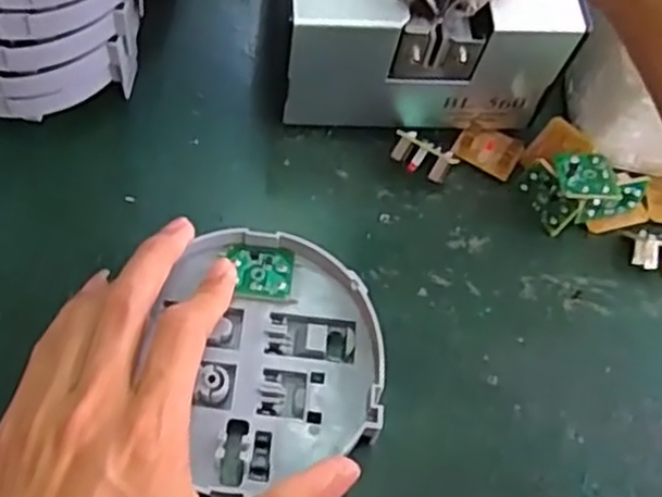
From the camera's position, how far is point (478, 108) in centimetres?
35.9

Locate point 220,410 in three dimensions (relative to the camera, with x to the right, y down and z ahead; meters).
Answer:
(-0.043, 0.062, 0.290)

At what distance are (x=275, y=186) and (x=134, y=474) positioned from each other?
6.10 inches

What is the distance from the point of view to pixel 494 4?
1.017 ft

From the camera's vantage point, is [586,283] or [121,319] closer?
[121,319]

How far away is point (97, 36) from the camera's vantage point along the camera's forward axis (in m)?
0.32

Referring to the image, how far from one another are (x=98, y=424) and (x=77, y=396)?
0.01m

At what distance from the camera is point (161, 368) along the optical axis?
10.29 inches

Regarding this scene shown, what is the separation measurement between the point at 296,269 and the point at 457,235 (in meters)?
0.08

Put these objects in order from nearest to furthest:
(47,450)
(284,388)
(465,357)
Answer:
(47,450) → (284,388) → (465,357)

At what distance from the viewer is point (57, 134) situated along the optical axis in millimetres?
352

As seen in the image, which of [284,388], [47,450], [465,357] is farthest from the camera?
[465,357]

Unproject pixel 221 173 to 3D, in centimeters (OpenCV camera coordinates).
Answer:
(-5.3, -3.6, 35.3)

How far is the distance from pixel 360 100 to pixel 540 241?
4.20 inches

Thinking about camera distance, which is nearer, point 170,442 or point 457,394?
point 170,442

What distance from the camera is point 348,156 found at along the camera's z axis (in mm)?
365

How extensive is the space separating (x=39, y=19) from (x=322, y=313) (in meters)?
0.17

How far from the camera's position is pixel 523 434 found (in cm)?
31.7

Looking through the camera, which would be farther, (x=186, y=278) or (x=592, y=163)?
(x=592, y=163)

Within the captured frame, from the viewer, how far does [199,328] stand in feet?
0.90

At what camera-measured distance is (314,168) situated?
0.36m

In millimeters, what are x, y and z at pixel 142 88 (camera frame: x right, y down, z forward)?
(-98, -83, 371)

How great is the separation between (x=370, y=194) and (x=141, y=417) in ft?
0.52
